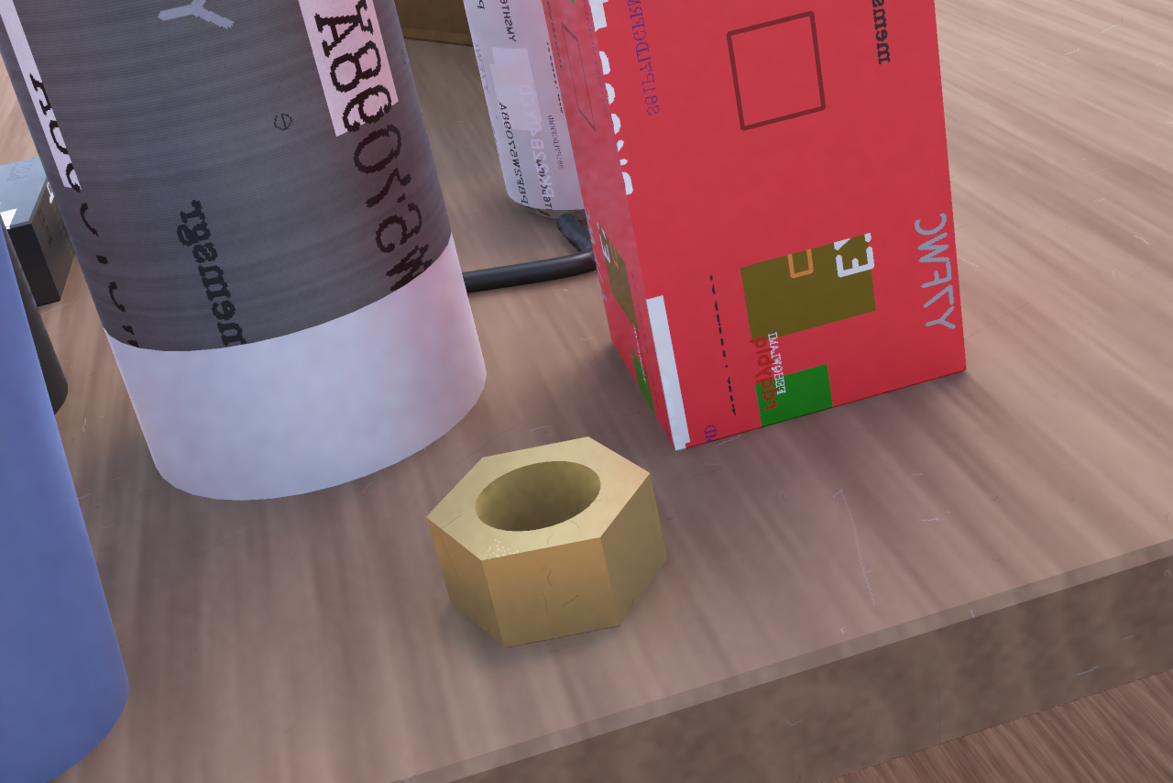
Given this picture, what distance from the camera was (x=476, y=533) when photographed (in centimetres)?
28.8

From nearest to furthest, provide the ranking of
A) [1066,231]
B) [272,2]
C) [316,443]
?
[272,2]
[316,443]
[1066,231]

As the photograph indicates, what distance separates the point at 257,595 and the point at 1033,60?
1.140ft

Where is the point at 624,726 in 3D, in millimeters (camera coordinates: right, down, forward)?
(7, 58, 265)

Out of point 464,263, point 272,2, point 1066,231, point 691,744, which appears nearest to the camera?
point 691,744

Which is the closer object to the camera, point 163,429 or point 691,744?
point 691,744

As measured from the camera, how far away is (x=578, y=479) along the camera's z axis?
0.306 meters

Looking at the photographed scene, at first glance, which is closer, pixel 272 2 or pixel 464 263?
pixel 272 2

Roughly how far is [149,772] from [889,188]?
0.188 meters

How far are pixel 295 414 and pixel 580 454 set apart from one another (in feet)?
0.255

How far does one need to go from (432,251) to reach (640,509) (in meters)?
0.100

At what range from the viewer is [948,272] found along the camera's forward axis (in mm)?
336

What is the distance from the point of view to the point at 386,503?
34.6 centimetres

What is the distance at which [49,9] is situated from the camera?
0.309m

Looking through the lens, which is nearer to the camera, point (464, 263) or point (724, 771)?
point (724, 771)

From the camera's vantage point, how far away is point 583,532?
281mm

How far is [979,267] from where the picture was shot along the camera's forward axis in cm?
39.5

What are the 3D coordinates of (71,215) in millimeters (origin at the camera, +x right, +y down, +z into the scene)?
(-115, -39, 341)

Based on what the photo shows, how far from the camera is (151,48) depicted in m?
0.308

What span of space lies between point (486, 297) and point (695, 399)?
120 mm

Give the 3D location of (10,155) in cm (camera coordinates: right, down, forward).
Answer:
(-26.1, -10.7, 69.1)

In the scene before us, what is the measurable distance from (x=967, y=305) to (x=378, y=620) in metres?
0.168

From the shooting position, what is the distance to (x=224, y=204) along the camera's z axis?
1.064 feet
